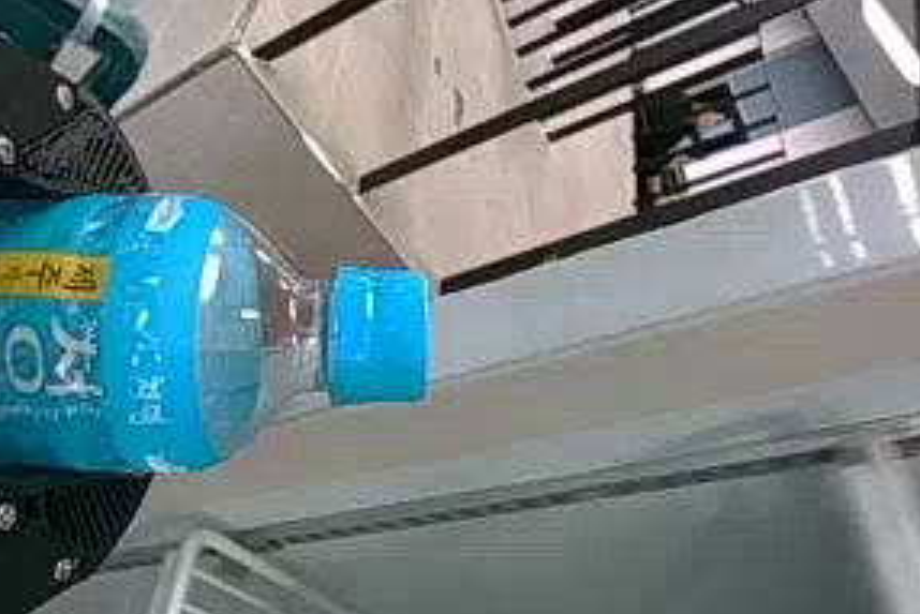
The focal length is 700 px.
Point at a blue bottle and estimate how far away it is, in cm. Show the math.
Location: (88, 332)
Opposite edges: (114, 197), (114, 470)
Apparent size = 470 - 197 = 273 px
Physical size ≈ 6.0 cm
Distance from the camera = focal length · physical size / apparent size = 700 · 6.0 / 273 = 15.4 cm
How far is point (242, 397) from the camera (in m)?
0.156
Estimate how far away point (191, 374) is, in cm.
14.3
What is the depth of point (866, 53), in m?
4.240
